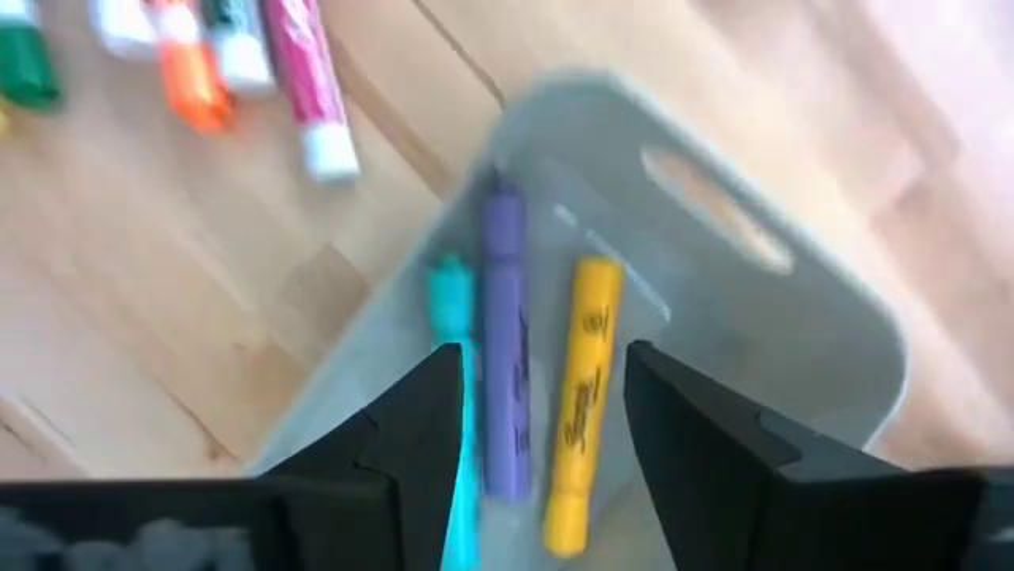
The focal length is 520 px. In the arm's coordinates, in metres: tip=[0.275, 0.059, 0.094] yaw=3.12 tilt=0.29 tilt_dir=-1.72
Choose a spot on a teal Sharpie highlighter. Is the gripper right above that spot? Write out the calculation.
Teal Sharpie highlighter: at (452, 276)
Where the gripper would land: (524, 314)
Error right in the picture ≈ -0.026 m
Error up in the picture ≈ 0.014 m
Picture right, in the arm's axes = (cos(yaw), sin(yaw)) = (cos(3.12), sin(3.12)) = (-1.000, 0.022)
Picture up, in the arm's axes = (-sin(yaw), cos(yaw)) = (-0.022, -1.000)
Move = error right * picture right + error up * picture up = -0.026 * (-1.000, 0.022) + 0.014 * (-0.022, -1.000) = (0.026, -0.015) m
New position = tip + move = (0.275, 0.059) + (0.026, -0.015) = (0.301, 0.044) m
Distance to move = sqrt(0.026^2 + (-0.015)^2) = 0.030 m
Lined up (within 0.02 m)? 0.030 >= 0.02, so no
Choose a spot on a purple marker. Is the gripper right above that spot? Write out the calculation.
Purple marker: at (504, 343)
Where the gripper would land: (524, 314)
Error right in the picture ≈ -0.008 m
Error up in the picture ≈ -0.011 m
Picture right, in the arm's axes = (cos(yaw), sin(yaw)) = (cos(3.12), sin(3.12)) = (-1.000, 0.022)
Picture up, in the arm's axes = (-sin(yaw), cos(yaw)) = (-0.022, -1.000)
Move = error right * picture right + error up * picture up = -0.008 * (-1.000, 0.022) + (-0.011) * (-0.022, -1.000) = (0.008, 0.011) m
New position = tip + move = (0.275, 0.059) + (0.008, 0.011) = (0.283, 0.070) m
Distance to move = sqrt(0.008^2 + 0.011^2) = 0.014 m
Lined up (within 0.02 m)? 0.014 < 0.02, so yes
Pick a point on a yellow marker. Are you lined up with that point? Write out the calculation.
Yellow marker: at (599, 272)
Where the gripper would land: (524, 314)
Error right in the picture ≈ 0.028 m
Error up in the picture ≈ 0.016 m
Picture right, in the arm's axes = (cos(yaw), sin(yaw)) = (cos(3.12), sin(3.12)) = (-1.000, 0.022)
Picture up, in the arm's axes = (-sin(yaw), cos(yaw)) = (-0.022, -1.000)
Move = error right * picture right + error up * picture up = 0.028 * (-1.000, 0.022) + 0.016 * (-0.022, -1.000) = (-0.028, -0.015) m
New position = tip + move = (0.275, 0.059) + (-0.028, -0.015) = (0.247, 0.044) m
Distance to move = sqrt((-0.028)^2 + (-0.015)^2) = 0.032 m
Lined up (within 0.02 m)? 0.032 >= 0.02, so no
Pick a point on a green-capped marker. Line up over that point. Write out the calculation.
Green-capped marker: at (29, 88)
Where the gripper would land: (524, 314)
Error right in the picture ≈ -0.172 m
Error up in the picture ≈ 0.079 m
Picture right, in the arm's axes = (cos(yaw), sin(yaw)) = (cos(3.12), sin(3.12)) = (-1.000, 0.022)
Picture up, in the arm's axes = (-sin(yaw), cos(yaw)) = (-0.022, -1.000)
Move = error right * picture right + error up * picture up = -0.172 * (-1.000, 0.022) + 0.079 * (-0.022, -1.000) = (0.170, -0.083) m
New position = tip + move = (0.275, 0.059) + (0.170, -0.083) = (0.445, -0.024) m
Distance to move = sqrt(0.170^2 + (-0.083)^2) = 0.189 m
Lined up before the move (within 0.02 m)? 0.189 >= 0.02, so no
